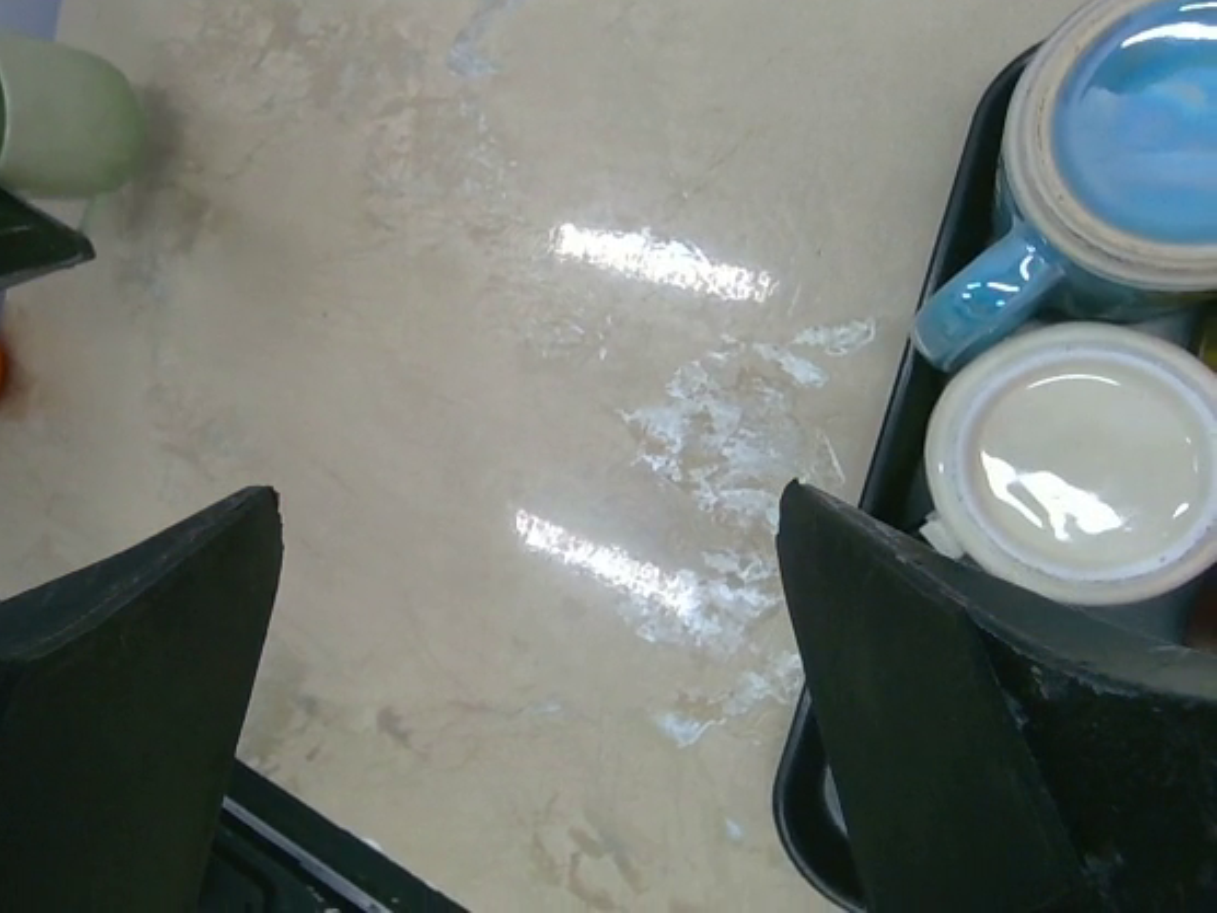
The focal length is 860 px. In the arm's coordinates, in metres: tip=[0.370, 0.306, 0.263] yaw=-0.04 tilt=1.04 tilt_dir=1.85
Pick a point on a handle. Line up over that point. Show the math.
Handle: pixel (994, 294)
Where the gripper would land: (797, 485)
Gap right in the image ~ 0.076 m
Gap up in the image ~ 0.057 m
Image right, in the arm's axes = (cos(yaw), sin(yaw)) = (cos(-0.04), sin(-0.04)) = (0.999, -0.040)
Image up, in the arm's axes = (-sin(yaw), cos(yaw)) = (0.040, 0.999)
Move = gap right * image right + gap up * image up = 0.076 * (0.999, -0.040) + 0.057 * (0.040, 0.999) = (0.078, 0.054) m
Target = tip + move = (0.370, 0.306) + (0.078, 0.054) = (0.448, 0.360) m
Distance to move = sqrt(0.078**2 + 0.054**2) = 0.095 m
Lined up before the move (within 0.02 m)? 0.095 >= 0.02, so no
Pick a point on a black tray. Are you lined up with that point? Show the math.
Black tray: pixel (894, 495)
Where the gripper would land: (797, 485)
Gap right in the image ~ 0.039 m
Gap up in the image ~ -0.003 m
Image right, in the arm's axes = (cos(yaw), sin(yaw)) = (cos(-0.04), sin(-0.04)) = (0.999, -0.040)
Image up, in the arm's axes = (-sin(yaw), cos(yaw)) = (0.040, 0.999)
Move = gap right * image right + gap up * image up = 0.039 * (0.999, -0.040) + (-0.003) * (0.040, 0.999) = (0.039, -0.005) m
Target = tip + move = (0.370, 0.306) + (0.039, -0.005) = (0.409, 0.301) m
Distance to move = sqrt(0.039**2 + (-0.005)**2) = 0.039 m
Lined up (within 0.02 m)? 0.039 >= 0.02, so no
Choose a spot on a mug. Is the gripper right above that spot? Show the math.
Mug: pixel (42, 114)
Where the gripper would land: (797, 485)
Gap right in the image ~ -0.346 m
Gap up in the image ~ 0.185 m
Image right, in the arm's axes = (cos(yaw), sin(yaw)) = (cos(-0.04), sin(-0.04)) = (0.999, -0.040)
Image up, in the arm's axes = (-sin(yaw), cos(yaw)) = (0.040, 0.999)
Move = gap right * image right + gap up * image up = -0.346 * (0.999, -0.040) + 0.185 * (0.040, 0.999) = (-0.338, 0.199) m
Target = tip + move = (0.370, 0.306) + (-0.338, 0.199) = (0.032, 0.505) m
Distance to move = sqrt((-0.338)**2 + 0.199**2) = 0.392 m
Lined up (within 0.02 m)? 0.392 >= 0.02, so no
